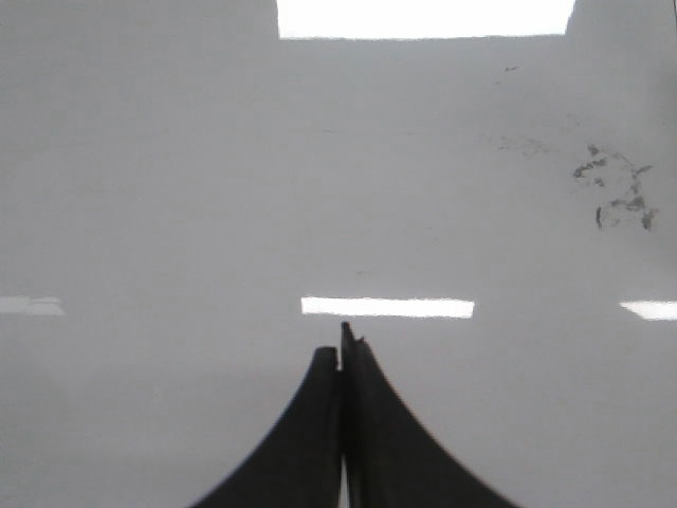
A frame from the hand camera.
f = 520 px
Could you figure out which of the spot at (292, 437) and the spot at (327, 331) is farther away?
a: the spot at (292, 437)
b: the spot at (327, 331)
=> b
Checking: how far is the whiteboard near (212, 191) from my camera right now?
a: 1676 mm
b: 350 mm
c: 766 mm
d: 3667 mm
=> b
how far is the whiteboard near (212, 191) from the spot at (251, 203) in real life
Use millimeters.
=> 28 mm
